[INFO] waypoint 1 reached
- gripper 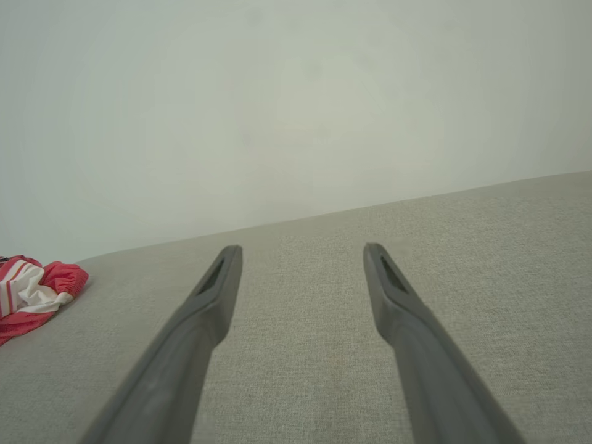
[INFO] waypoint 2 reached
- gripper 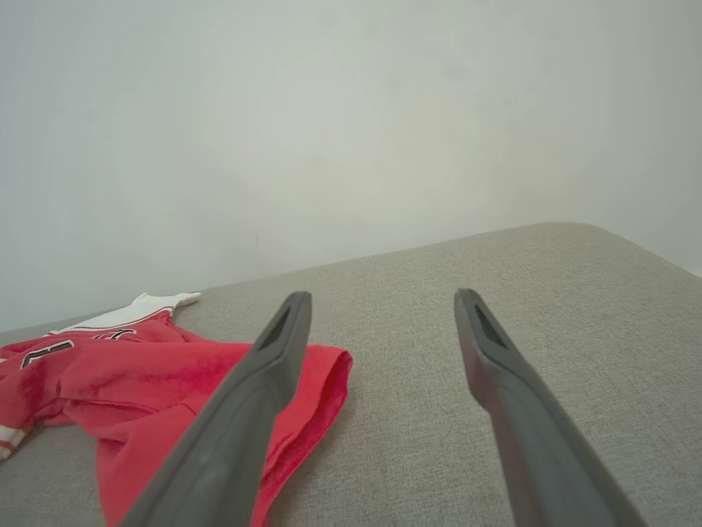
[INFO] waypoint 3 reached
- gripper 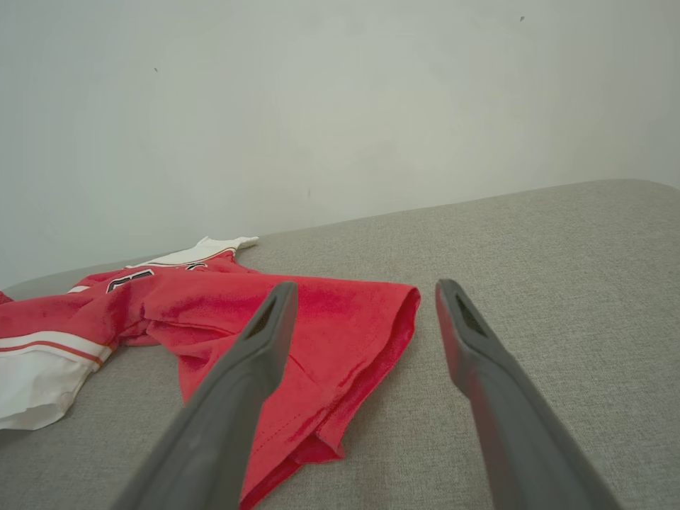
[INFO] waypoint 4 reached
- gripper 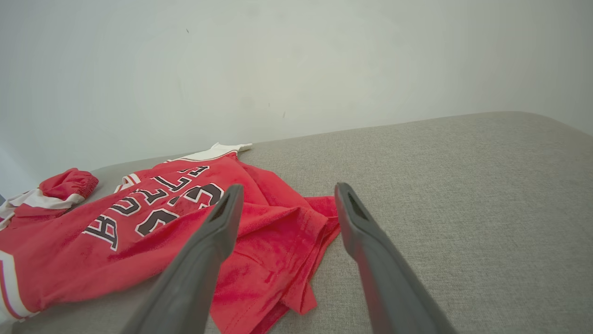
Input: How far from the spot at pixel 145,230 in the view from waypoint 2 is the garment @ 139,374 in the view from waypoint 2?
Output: Around 0.465 meters, point to point.
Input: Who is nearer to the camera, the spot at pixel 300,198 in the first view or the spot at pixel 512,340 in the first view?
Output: Closer: the spot at pixel 512,340 in the first view
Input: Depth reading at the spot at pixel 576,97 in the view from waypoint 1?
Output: Depth: 0.495 meters.
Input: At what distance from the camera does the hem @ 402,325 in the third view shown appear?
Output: 0.206 meters from the camera.
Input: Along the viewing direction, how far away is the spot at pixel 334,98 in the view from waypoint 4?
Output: I'd estimate 0.588 meters.
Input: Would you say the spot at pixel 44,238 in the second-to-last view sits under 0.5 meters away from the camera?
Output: No.
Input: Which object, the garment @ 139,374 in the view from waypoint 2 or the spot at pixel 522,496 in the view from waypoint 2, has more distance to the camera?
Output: The garment @ 139,374 in the view from waypoint 2, by depth.
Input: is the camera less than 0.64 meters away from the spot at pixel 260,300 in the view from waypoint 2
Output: Yes.
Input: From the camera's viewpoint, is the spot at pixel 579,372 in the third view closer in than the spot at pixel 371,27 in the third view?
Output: Yes.
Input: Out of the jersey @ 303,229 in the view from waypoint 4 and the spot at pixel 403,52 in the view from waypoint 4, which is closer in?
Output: The jersey @ 303,229 in the view from waypoint 4 is closer.
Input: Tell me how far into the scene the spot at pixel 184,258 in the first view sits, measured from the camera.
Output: The spot at pixel 184,258 in the first view sits about 0.459 meters away.
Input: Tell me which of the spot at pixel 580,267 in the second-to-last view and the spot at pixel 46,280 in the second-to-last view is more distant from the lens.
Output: The spot at pixel 46,280 in the second-to-last view is the farther one.
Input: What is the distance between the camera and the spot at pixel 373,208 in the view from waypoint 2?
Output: Roughly 0.627 meters.
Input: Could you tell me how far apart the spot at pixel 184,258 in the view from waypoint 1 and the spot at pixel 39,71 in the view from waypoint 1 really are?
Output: 0.591 meters
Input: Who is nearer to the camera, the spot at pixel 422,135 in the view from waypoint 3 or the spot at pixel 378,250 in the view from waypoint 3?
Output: Going with the spot at pixel 378,250 in the view from waypoint 3.
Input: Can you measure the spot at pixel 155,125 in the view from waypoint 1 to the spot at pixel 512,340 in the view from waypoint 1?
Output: It's about 0.727 meters.
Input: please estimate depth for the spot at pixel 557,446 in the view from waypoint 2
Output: 0.056 meters from the camera.
